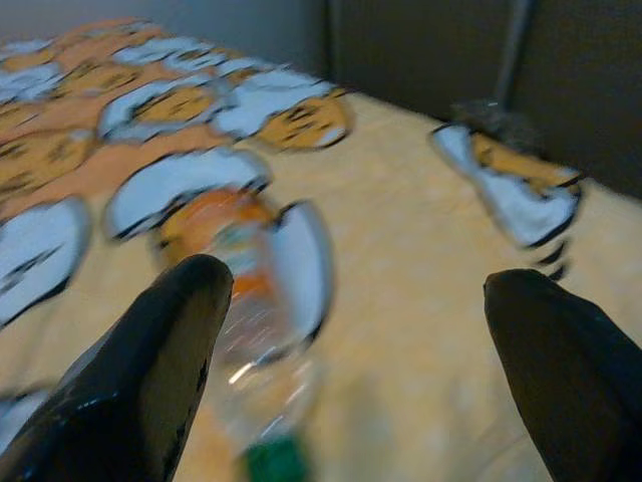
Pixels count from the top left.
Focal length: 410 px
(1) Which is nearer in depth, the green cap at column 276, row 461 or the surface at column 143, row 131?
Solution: the green cap at column 276, row 461
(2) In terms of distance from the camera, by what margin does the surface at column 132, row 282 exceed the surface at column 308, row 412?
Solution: about 73 mm
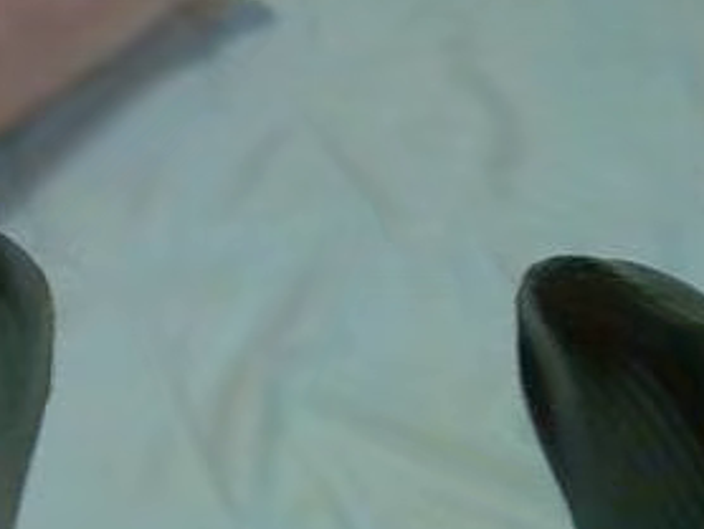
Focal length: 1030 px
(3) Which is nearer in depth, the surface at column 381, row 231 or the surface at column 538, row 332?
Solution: the surface at column 538, row 332
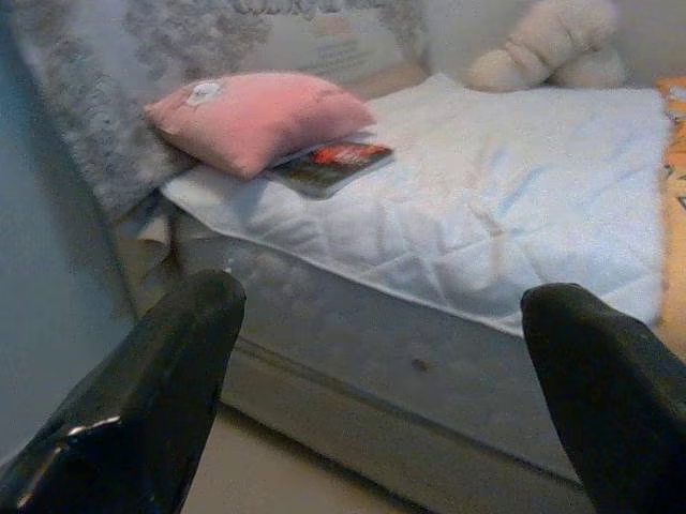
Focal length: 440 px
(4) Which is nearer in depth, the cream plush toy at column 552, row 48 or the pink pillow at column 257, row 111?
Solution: the pink pillow
